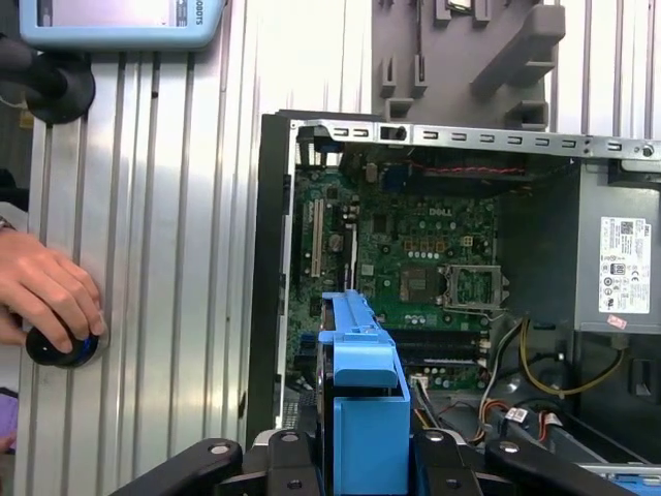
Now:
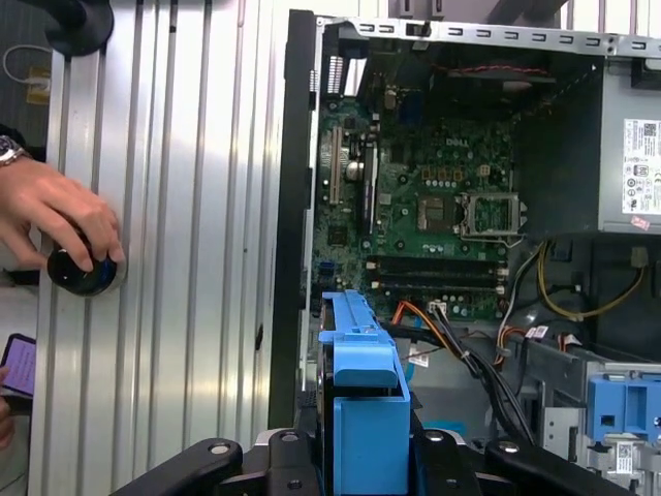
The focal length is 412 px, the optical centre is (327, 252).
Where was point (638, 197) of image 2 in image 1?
[615, 296]
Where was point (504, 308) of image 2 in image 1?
[486, 379]
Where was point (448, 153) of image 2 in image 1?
[431, 223]
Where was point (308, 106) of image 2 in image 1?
[281, 213]
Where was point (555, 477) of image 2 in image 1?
on the gripper
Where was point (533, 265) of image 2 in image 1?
[515, 336]
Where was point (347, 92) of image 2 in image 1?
[329, 162]
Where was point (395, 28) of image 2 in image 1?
[369, 132]
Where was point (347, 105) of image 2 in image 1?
[329, 175]
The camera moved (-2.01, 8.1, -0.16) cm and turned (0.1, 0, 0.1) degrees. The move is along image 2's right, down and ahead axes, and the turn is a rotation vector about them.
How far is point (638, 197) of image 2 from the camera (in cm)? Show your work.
In image 1: (615, 296)
Lens distortion: small
Without the rotation = (615, 296) rotated by (-0.1, 0, -0.1) degrees = (615, 296)
Disparity in y = 296 - 197 = 99 px
Pixels from centre = 296 - 252 = 44 px
Depth = (focal length * move down - pixels from centre * move ahead) / disparity = (412 * 8.1 - 44 * (-0.16)) / 99 = (3337.2 - (-7.04)) / 99 = 3344.24 / 99 = 33.8 cm
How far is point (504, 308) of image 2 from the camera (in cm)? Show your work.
In image 1: (486, 379)
Lens distortion: small
Without the rotation = (486, 379) rotated by (-0.1, 0, -0.1) degrees = (486, 380)
Disparity in y = 380 - 308 = 72 px
Pixels from centre = 380 - 252 = 128 px
Depth = (focal length * move down - pixels from centre * move ahead) / disparity = (412 * 8.1 - 128 * (-0.16)) / 72 = (3337.2 - (-20.48)) / 72 = 3357.68 / 72 = 46.6 cm
